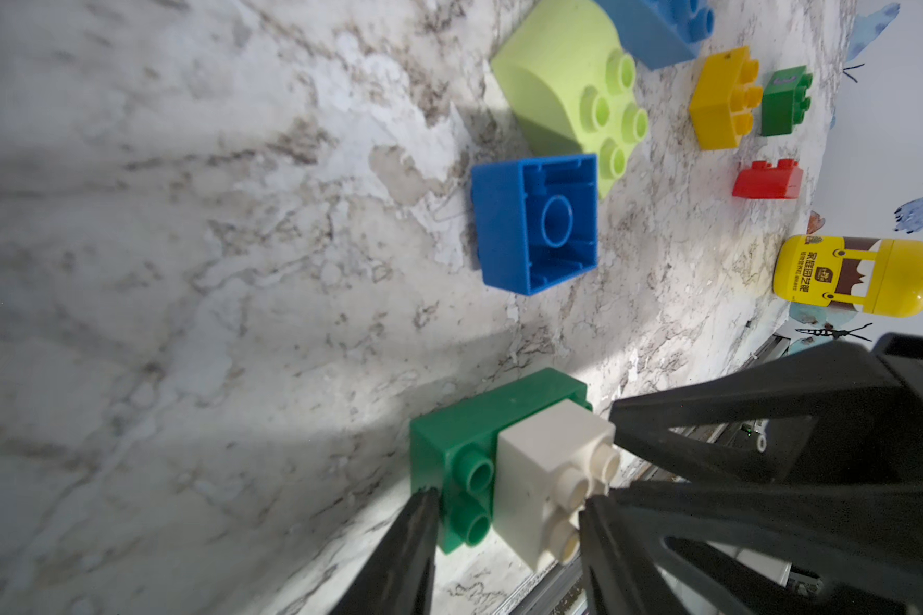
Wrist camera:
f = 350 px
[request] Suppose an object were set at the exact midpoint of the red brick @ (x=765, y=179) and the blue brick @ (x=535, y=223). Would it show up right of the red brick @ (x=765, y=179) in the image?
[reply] no
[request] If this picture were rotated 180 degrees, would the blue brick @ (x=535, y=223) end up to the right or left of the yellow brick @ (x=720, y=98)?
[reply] right
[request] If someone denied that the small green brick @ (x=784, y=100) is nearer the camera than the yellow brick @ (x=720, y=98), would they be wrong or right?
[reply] right
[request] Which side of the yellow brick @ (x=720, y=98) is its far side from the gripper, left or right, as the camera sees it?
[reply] right
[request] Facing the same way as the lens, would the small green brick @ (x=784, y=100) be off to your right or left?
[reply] right
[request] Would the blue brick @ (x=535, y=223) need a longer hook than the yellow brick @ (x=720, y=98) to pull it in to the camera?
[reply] no
